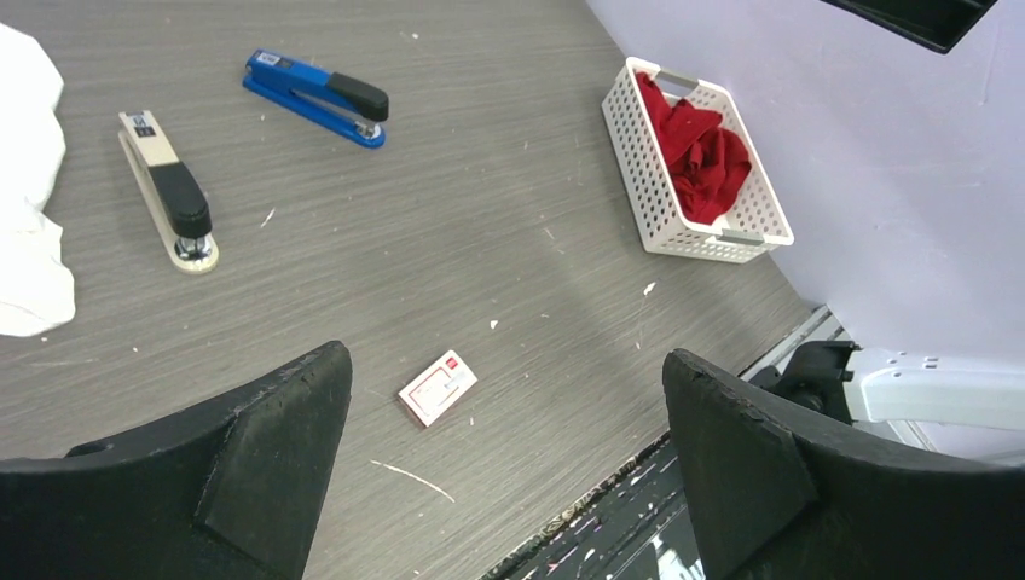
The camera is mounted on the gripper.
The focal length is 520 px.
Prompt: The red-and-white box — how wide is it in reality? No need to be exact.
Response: 4 cm.

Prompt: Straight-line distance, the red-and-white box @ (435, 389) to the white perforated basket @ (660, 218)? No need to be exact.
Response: 37 cm.

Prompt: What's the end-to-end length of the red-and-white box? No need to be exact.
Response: 7 cm.

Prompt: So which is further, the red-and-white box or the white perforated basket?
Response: The white perforated basket.

